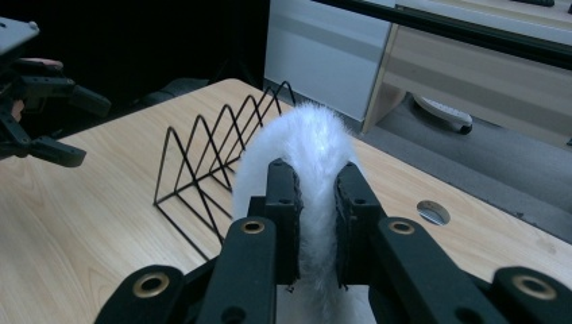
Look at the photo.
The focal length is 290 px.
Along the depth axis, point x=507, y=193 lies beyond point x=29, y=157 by 0.91 m.
